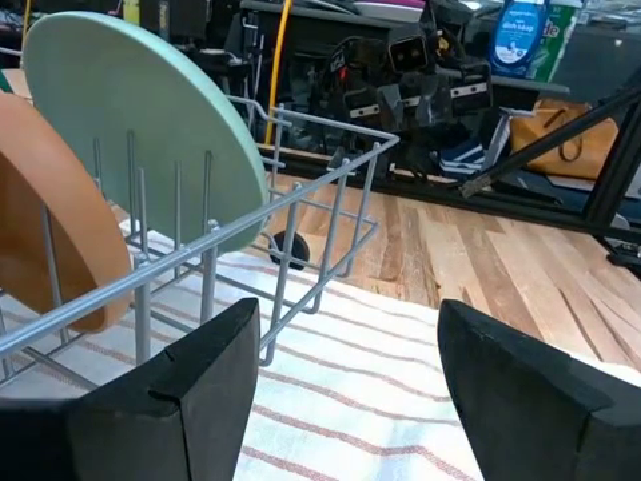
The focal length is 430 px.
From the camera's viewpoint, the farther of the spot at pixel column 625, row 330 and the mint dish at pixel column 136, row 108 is the spot at pixel column 625, row 330.
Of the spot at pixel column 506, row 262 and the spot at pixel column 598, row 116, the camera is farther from the spot at pixel column 598, row 116.
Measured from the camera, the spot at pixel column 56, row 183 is 0.159 metres away.
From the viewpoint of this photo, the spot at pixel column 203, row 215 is 0.304 metres away.
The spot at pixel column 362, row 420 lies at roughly 0.289 metres from the camera.
